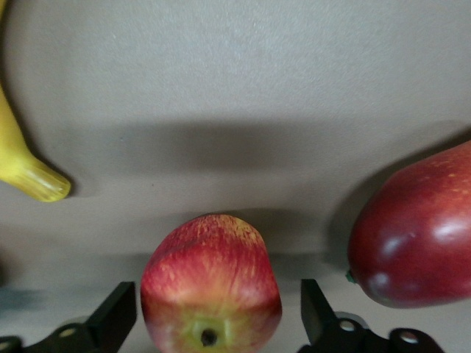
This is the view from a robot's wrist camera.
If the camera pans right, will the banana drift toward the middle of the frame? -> No.
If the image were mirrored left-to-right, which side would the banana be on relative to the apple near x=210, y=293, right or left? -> Right.
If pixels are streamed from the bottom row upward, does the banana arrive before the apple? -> No.
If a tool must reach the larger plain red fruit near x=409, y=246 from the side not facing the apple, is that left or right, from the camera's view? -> Right.
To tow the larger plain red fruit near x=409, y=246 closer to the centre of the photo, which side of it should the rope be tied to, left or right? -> Left.
